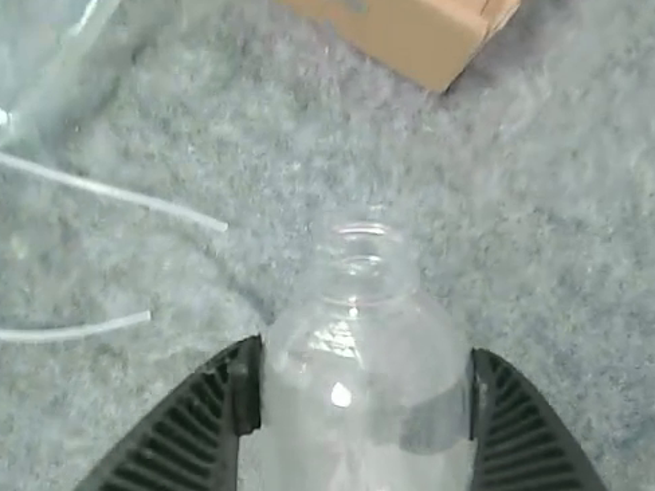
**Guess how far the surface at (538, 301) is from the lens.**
22.9 centimetres

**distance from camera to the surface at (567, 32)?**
24.2 centimetres

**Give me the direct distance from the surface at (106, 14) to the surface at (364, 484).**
18.9 centimetres

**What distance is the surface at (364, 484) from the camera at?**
13.8 centimetres

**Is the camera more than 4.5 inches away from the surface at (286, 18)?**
yes

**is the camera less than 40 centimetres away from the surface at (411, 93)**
yes

